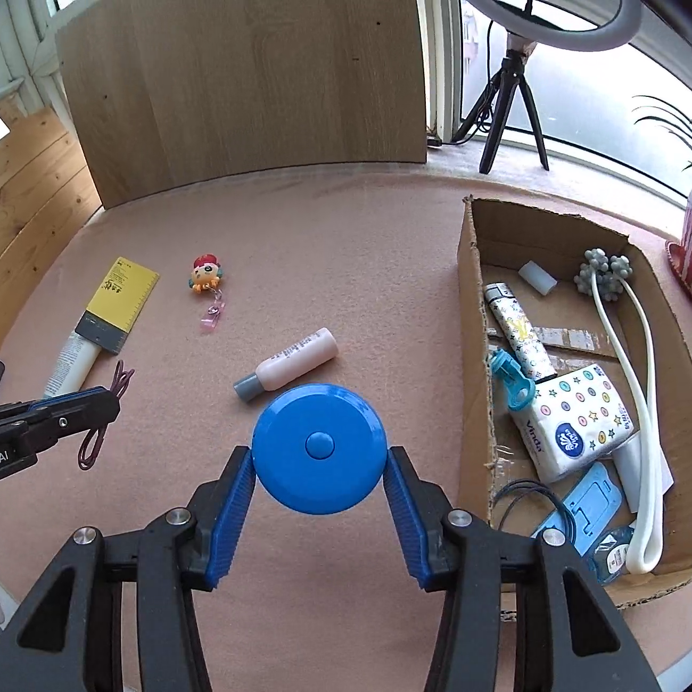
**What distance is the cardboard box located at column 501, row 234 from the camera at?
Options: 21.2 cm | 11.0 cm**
21.2 cm

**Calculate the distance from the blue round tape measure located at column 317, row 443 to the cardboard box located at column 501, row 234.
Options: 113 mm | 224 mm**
224 mm

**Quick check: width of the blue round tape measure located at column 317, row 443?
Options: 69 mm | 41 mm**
41 mm

